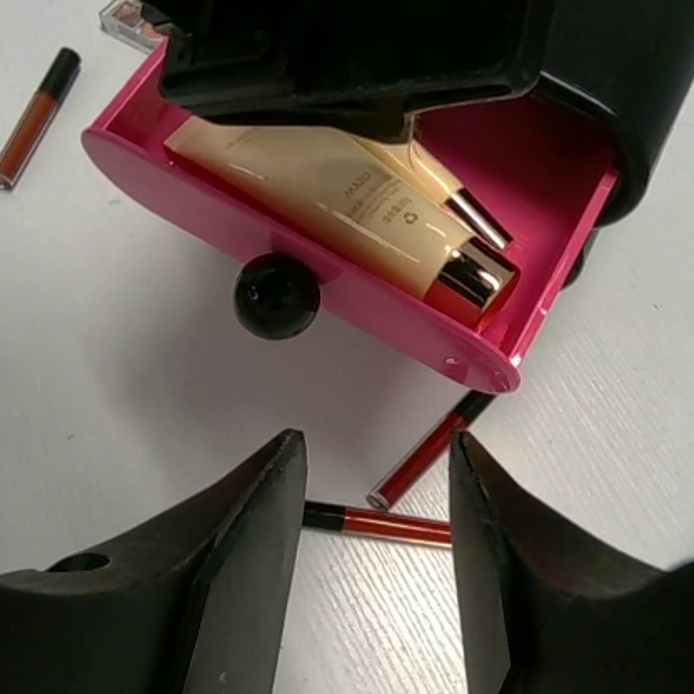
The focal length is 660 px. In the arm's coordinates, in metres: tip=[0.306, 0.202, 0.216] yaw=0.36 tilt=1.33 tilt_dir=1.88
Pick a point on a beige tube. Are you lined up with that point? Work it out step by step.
Beige tube: pixel (309, 172)
Going straight down, the gripper lands at: (314, 571)
Offset right in the picture ~ -0.021 m
Offset up in the picture ~ 0.123 m
Picture right, in the arm's axes = (cos(yaw), sin(yaw)) = (cos(0.36), sin(0.36)) = (0.936, 0.352)
Picture up, in the arm's axes = (-sin(yaw), cos(yaw)) = (-0.352, 0.936)
Move = offset right * picture right + offset up * picture up = -0.021 * (0.936, 0.352) + 0.123 * (-0.352, 0.936) = (-0.063, 0.108) m
New position = tip + move = (0.306, 0.202) + (-0.063, 0.108) = (0.243, 0.310) m
Length of the move = sqrt((-0.063)**2 + 0.108**2) = 0.125 m
Lined up (within 0.02 m)? 0.125 >= 0.02, so no
